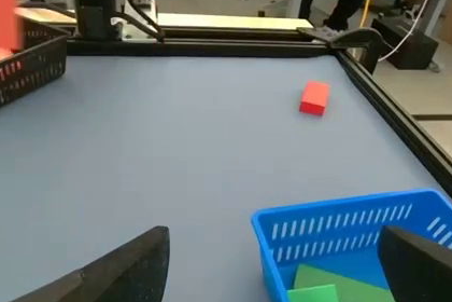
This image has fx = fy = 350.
- how much left or right till im lined up with the red block located at x=316, y=92
(in millimeters) Format: JSON Use signs: + is left.
- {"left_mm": -85}
- Need depth of the red block located at x=316, y=92 from the camera. (in millimeters) Format: JSON
- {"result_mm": 441}
- Teleop check: in the wrist view, should I jog up or down to line up with the red block located at x=316, y=92, and how far? (in millimeters) Format: JSON Count down as positive.
- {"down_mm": -4}
- Going 300 millimetres along the direction the fingers point: short of the blue tray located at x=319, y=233 still? Format: JSON
- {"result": false}
- distance left right from fingers to the blue tray? (in millimeters) Format: JSON Use signs: + is left.
- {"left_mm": -46}
